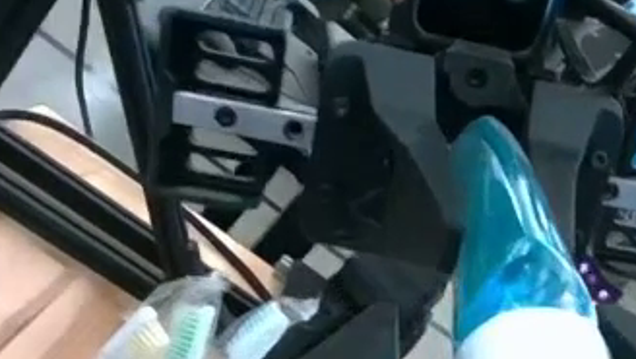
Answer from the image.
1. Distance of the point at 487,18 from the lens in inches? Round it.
Approximately 8 in.
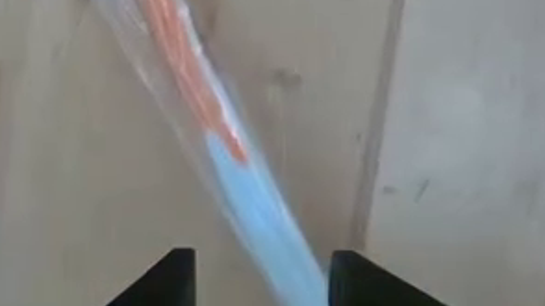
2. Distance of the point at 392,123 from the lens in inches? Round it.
Approximately 6 in.
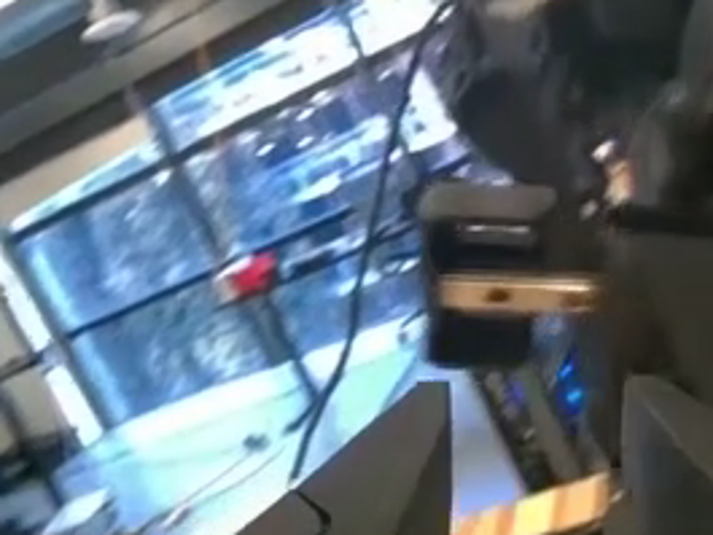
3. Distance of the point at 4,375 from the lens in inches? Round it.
Approximately 190 in.
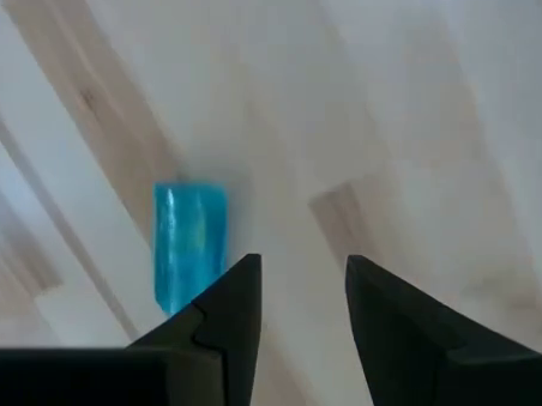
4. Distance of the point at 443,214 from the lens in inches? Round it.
Approximately 7 in.
